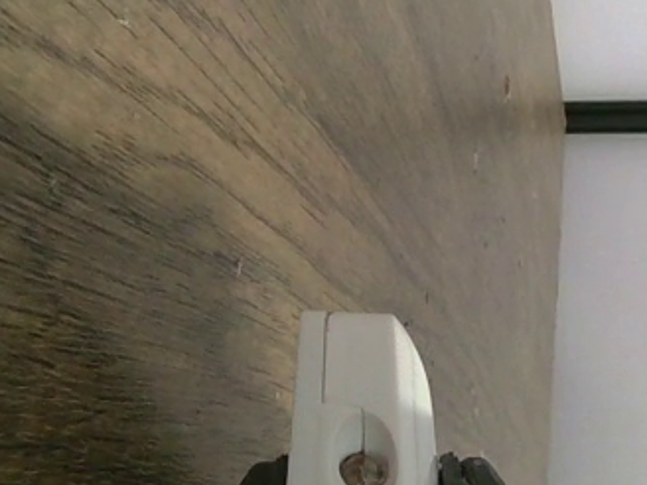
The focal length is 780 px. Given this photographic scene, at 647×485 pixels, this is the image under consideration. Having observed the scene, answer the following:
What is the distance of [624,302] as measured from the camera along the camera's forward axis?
2.650 ft

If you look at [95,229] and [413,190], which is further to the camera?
[413,190]

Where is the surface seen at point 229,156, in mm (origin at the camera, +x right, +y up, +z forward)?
(-14, 13, 121)

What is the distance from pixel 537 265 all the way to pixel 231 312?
0.51 metres

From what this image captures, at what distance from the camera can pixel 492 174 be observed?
37.0cm

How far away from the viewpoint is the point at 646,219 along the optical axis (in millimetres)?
833

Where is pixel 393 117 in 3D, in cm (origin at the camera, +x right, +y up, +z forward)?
(1.9, 3.4, 20.8)

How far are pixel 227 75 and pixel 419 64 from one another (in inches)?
4.91

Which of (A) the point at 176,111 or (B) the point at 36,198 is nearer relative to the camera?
(B) the point at 36,198

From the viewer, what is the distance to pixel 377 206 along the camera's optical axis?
7.71 inches

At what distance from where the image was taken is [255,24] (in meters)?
0.13

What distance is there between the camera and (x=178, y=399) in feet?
0.36

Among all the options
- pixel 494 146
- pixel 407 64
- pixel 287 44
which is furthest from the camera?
pixel 494 146

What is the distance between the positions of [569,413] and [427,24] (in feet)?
2.09

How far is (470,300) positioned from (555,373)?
0.52 meters

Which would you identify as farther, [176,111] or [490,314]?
[490,314]

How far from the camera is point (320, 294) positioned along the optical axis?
0.16 metres

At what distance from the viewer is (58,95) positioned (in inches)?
3.30

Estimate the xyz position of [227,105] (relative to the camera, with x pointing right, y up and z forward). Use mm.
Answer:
(-15, 21, 119)

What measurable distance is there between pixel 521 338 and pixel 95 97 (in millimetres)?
454

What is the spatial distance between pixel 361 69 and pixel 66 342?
11.3cm

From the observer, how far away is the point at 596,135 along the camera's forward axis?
0.89 metres

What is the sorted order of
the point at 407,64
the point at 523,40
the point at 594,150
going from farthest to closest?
1. the point at 594,150
2. the point at 523,40
3. the point at 407,64
